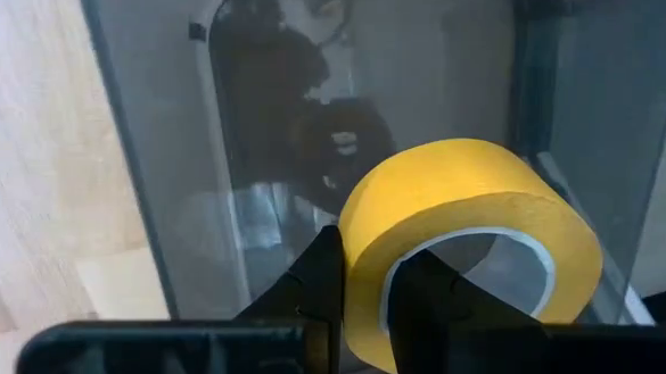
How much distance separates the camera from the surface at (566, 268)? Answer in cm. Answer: About 8.6 centimetres from the camera.
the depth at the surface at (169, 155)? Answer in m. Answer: 0.133 metres or so.
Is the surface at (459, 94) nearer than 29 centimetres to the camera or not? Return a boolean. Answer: True
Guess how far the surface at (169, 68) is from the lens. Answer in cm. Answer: 12.3 centimetres from the camera.
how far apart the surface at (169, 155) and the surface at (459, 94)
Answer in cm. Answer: About 11.8 centimetres apart.
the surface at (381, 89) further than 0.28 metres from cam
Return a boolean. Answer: False
